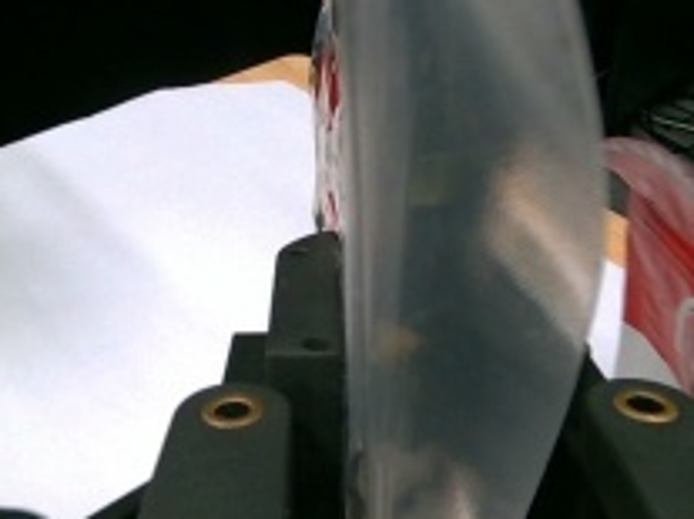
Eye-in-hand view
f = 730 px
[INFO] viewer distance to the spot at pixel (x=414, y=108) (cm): 6
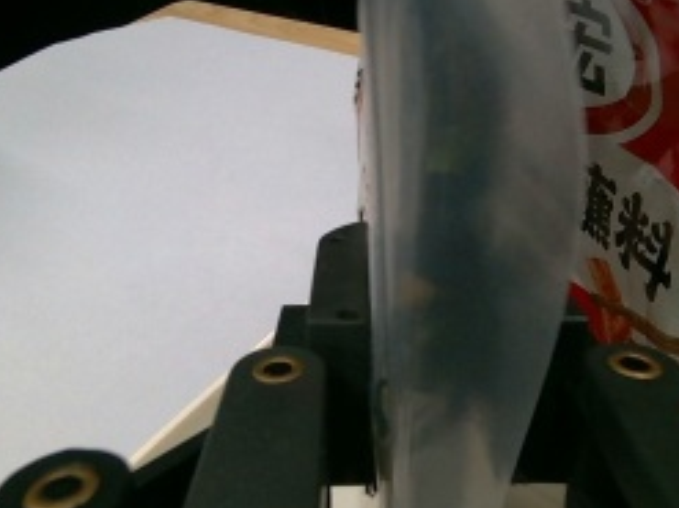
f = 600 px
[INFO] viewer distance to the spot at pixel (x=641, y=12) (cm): 13
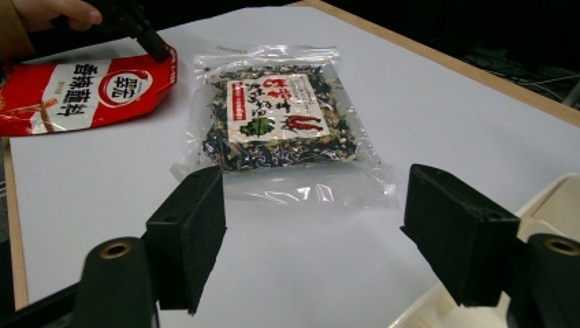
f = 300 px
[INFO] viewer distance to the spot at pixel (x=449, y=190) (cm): 8
